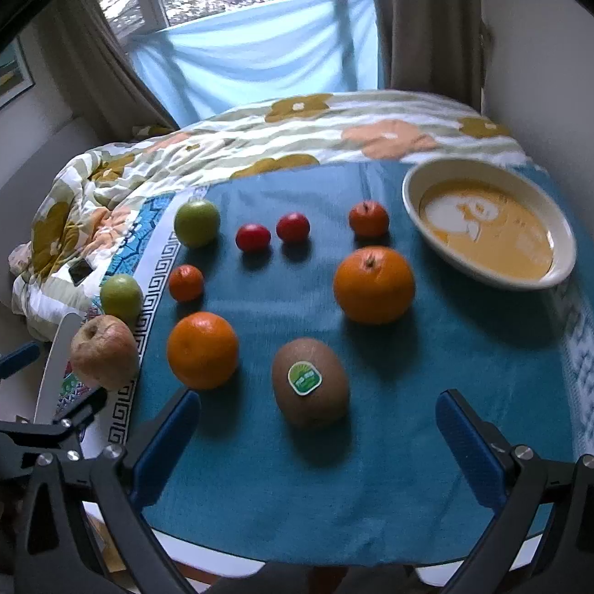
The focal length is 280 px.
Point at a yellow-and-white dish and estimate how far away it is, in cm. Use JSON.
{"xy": [484, 217], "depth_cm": 25.6}
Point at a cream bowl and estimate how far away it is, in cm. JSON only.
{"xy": [423, 176], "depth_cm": 27.2}
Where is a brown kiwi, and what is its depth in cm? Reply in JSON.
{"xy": [316, 403], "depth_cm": 16.2}
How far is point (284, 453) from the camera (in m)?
0.177
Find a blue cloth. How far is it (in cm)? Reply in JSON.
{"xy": [369, 490], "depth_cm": 15.6}
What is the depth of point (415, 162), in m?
0.330
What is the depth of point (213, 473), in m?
0.174
